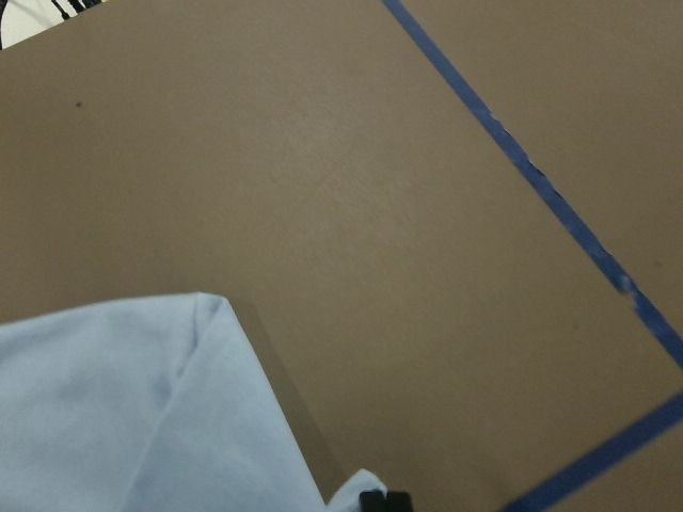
The estimated depth of the spot at pixel (43, 386) from the camera is 25.2 cm.
Along the camera's viewing axis, the spot at pixel (49, 382) is 25.3 cm out.
From where the picture was taken, the spot at pixel (67, 20) is about 35.5 cm away.
Seen from the camera, the spot at pixel (140, 437) lies at a depth of 23.7 cm.
